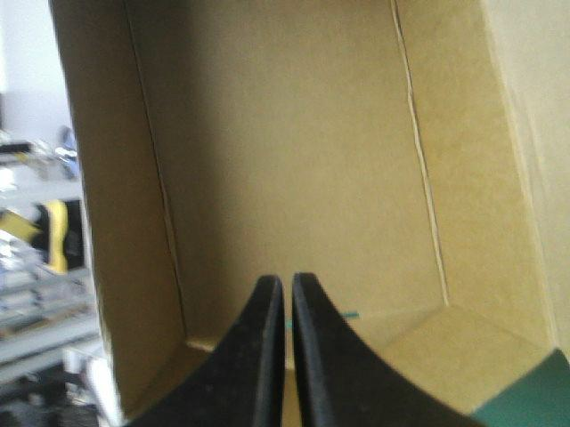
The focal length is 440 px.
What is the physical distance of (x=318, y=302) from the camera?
98 millimetres

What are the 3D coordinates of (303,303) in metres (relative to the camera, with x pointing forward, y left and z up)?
(0.098, -0.005, -0.025)

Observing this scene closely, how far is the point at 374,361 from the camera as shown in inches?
2.98

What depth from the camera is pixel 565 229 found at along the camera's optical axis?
0.234 metres

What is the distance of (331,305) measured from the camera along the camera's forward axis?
9.7 cm

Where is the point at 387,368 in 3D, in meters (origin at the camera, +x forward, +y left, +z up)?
(0.073, -0.018, -0.029)

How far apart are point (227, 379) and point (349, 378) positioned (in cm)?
1.9

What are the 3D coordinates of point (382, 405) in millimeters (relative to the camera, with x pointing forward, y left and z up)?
(62, -14, -30)

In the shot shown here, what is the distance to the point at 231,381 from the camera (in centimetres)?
7.1

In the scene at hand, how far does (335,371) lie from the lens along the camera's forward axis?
72 millimetres

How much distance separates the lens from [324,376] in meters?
0.071

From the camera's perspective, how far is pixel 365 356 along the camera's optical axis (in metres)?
0.077

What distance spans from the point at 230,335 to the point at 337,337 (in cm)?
2.1

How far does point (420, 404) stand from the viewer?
6.2cm

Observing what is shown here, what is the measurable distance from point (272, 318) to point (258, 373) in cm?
2.0
